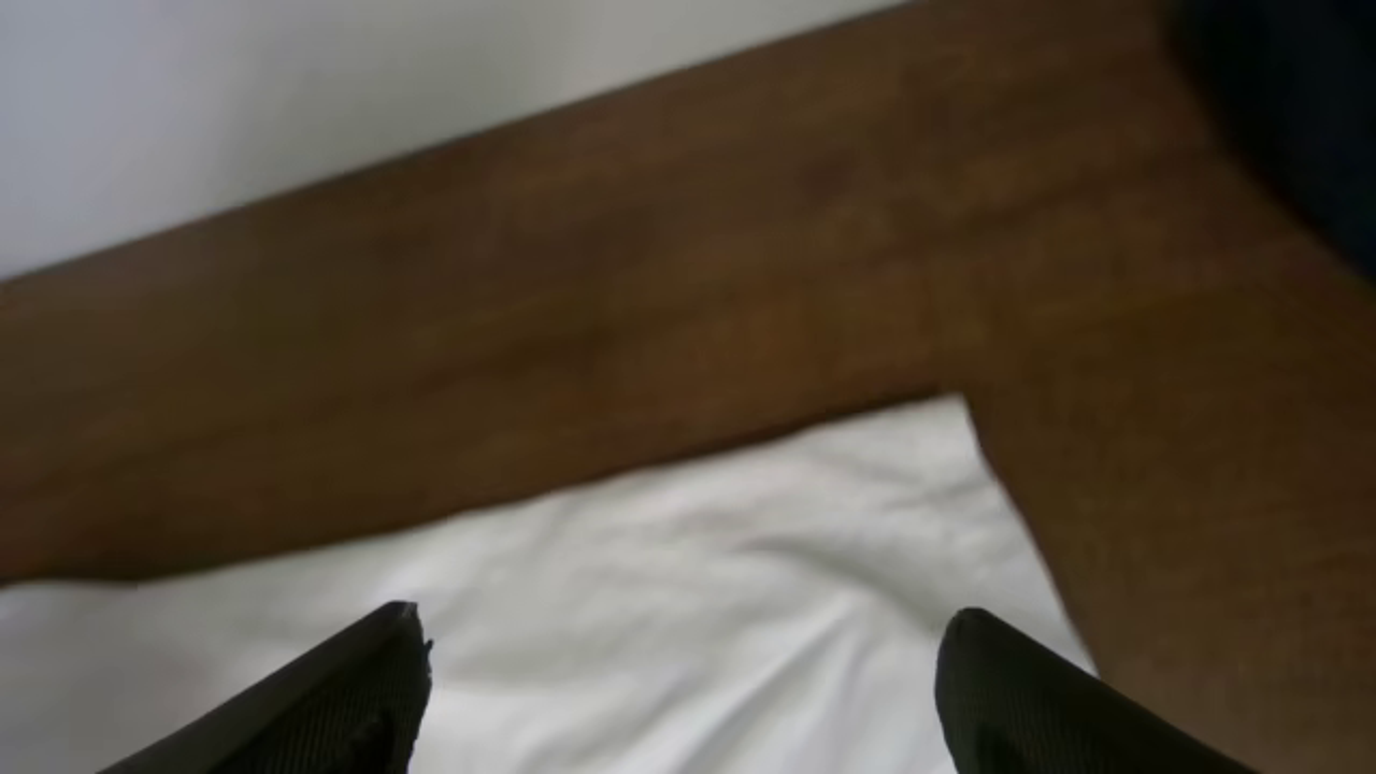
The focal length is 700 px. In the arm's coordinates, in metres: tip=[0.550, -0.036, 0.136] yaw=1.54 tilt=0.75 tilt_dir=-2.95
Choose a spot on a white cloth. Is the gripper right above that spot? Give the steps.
White cloth: pixel (684, 613)
Going straight down, the gripper lands at: (767, 618)
Offset right in the picture ≈ -0.027 m
Offset up in the picture ≈ 0.001 m
Picture right, in the arm's axes = (cos(yaw), sin(yaw)) = (cos(1.54), sin(1.54)) = (0.031, 1.000)
Picture up, in the arm's axes = (-sin(yaw), cos(yaw)) = (-1.000, 0.031)
Move = offset right * picture right + offset up * picture up = -0.027 * (0.031, 1.000) + 0.001 * (-1.000, 0.031) = (-0.002, -0.027) m
Target = tip + move = (0.550, -0.036) + (-0.002, -0.027) = (0.548, -0.063) m
Distance to move = sqrt((-0.002)^2 + (-0.027)^2) = 0.027 m
Lined up (within 0.02 m)? 0.027 >= 0.02, so no
